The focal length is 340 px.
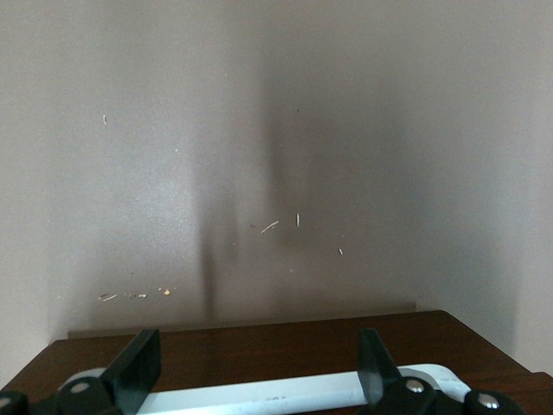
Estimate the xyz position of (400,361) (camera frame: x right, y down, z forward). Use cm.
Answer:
(8.2, 10.1, 22.4)

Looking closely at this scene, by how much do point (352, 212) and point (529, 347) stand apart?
234 millimetres

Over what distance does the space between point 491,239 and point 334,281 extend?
0.153 meters

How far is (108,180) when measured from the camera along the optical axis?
0.841 ft

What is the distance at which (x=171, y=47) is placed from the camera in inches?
9.83

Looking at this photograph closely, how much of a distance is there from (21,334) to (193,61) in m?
0.252

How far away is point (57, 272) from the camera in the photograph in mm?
260

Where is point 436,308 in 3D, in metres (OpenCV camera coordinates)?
(0.147, 0.090, 0.310)

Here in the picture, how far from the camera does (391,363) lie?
119mm

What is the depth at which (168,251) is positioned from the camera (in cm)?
27.0

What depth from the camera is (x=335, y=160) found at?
279mm

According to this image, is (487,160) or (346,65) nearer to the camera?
(346,65)

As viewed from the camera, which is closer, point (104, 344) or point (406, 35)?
point (104, 344)

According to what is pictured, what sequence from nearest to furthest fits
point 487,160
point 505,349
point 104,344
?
point 104,344 < point 487,160 < point 505,349

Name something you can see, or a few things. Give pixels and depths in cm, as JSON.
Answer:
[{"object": "white handle", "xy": [276, 394], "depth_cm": 15.0}]

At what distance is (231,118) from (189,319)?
0.551 ft

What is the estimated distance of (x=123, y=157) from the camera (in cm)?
25.6

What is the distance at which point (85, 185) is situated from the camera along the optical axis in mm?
255
